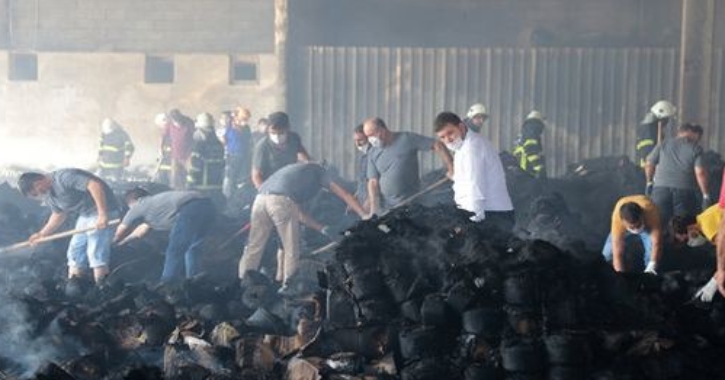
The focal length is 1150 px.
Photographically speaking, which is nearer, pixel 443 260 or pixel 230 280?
pixel 443 260

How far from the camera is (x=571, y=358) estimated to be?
8.02m

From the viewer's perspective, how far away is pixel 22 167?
24.9 m

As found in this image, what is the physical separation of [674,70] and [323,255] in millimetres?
11005

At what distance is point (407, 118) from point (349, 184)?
539 cm

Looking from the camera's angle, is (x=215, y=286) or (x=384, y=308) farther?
(x=215, y=286)

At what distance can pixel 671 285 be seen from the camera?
9.15m

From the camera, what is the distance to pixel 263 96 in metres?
26.3

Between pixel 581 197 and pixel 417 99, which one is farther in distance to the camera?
pixel 417 99

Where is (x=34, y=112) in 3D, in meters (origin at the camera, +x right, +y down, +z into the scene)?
(-7.78, -1.84, 27.09)

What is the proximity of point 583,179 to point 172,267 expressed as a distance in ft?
21.9

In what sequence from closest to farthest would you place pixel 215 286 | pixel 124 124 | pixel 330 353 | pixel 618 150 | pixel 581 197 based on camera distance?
1. pixel 330 353
2. pixel 215 286
3. pixel 581 197
4. pixel 618 150
5. pixel 124 124

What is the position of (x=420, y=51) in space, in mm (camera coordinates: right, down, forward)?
(1132, -2705, 22503)

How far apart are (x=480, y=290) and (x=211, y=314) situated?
287 cm

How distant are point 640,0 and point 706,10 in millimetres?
6133

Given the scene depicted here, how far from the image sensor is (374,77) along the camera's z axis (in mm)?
22492

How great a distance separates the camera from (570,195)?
1590 cm

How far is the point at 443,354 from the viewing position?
27.6ft

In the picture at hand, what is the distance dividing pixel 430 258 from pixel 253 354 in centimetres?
164

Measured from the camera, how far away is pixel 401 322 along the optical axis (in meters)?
8.79

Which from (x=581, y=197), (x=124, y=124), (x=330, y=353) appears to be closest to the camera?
(x=330, y=353)

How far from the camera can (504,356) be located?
26.5 feet

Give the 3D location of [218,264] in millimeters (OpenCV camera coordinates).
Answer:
(-1711, 890, 13658)
